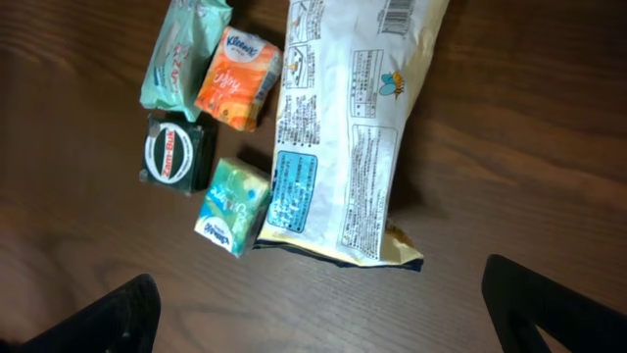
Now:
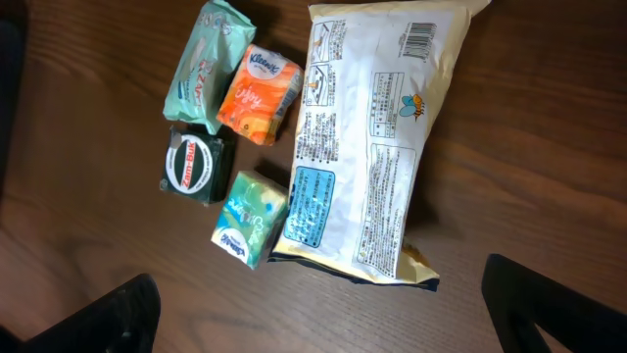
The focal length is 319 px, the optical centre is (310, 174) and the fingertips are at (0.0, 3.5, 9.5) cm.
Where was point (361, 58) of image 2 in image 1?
[339, 36]
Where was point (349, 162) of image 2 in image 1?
[331, 145]
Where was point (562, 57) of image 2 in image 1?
[542, 32]
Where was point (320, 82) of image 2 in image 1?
[300, 64]
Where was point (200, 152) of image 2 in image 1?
[179, 140]
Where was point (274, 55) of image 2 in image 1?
[252, 37]
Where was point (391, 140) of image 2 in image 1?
[372, 120]
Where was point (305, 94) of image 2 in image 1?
[284, 77]
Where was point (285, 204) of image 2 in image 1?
[268, 190]
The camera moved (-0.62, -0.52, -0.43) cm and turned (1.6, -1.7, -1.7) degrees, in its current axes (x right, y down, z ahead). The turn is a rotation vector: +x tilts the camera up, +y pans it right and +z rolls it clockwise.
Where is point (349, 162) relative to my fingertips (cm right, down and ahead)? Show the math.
Same point in image 1: (331, 145)
Lens distortion: small
Corrected for the turn = (331, 145) rotated by (-1.6, 1.7, 1.7) degrees = (341, 155)
Disparity in x = 341 - 349 = -8 px, too small to triangulate
Estimated depth ≈ 23.3 cm
Right of the camera = (x - centre x) · depth / focal length = (349 - 310) · 23.3 / 319 = 2.8 cm
Down from the camera = (y - centre y) · depth / focal length = (162 - 174) · 23.3 / 319 = -0.9 cm
From the fingertips = (right, down, depth) - fingertips = (2.8, -0.9, 23.3) - (0.0, 3.5, 9.5) = (2.8, -4.4, 13.8) cm
Is that point where the fingertips would close? no
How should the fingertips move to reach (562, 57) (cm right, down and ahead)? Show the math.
Same point in image 1: (542, 32)
Lens distortion: small
Corrected for the turn = (542, 32) rotated by (-1.6, 1.7, 1.7) degrees = (558, 47)
Disparity in y = 47 - 57 = -10 px
Pixels from centre = 47 - 174 = -127 px
Depth = (focal length · move down - pixels from centre · move ahead) / disparity = (319 · (-0.52) - (-127) · (-0.43)) / (-10) = (-165.88 - 54.61) / (-10) = -220.49 / (-10) = 22.0 cm
Right of the camera ≈ 17.6 cm
Down from the camera ≈ -8.2 cm
From the fingertips = (right, down, depth) - fingertips = (17.6, -8.2, 22.0) - (0.0, 3.5, 9.5) = (17.6, -11.7, 12.5) cm
Is that point where the fingertips would close? no
